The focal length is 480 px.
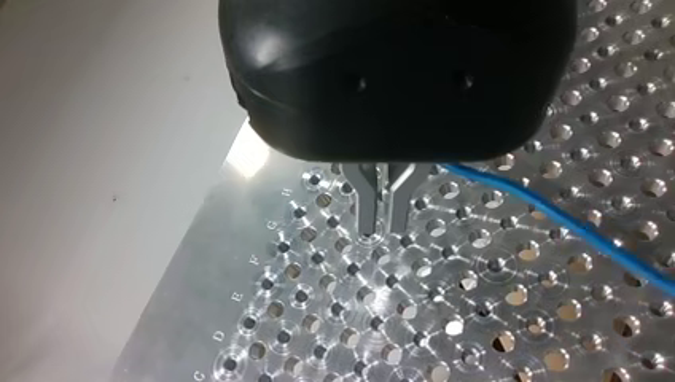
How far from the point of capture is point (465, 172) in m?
0.23

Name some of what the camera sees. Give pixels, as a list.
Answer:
- cable [557,218]

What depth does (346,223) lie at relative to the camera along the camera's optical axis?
238 mm

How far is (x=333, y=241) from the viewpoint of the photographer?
9.31 inches

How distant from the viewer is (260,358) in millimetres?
221

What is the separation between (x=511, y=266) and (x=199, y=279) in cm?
15.3

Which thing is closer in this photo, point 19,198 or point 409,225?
point 409,225

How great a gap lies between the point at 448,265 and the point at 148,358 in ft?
0.50

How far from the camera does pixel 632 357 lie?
176 mm

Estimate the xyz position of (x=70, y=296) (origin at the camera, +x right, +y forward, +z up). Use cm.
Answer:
(-65.8, 117.4, -22.0)

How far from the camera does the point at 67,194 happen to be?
1343mm

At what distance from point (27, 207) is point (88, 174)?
0.21 metres

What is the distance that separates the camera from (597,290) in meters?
0.19

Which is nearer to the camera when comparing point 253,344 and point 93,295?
point 253,344

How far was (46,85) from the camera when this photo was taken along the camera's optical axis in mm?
1616

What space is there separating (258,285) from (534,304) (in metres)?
0.13

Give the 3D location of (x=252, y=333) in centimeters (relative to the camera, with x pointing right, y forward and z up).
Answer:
(-4.3, 22.8, -6.0)

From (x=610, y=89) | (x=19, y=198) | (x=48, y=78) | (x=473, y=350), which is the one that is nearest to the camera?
(x=473, y=350)
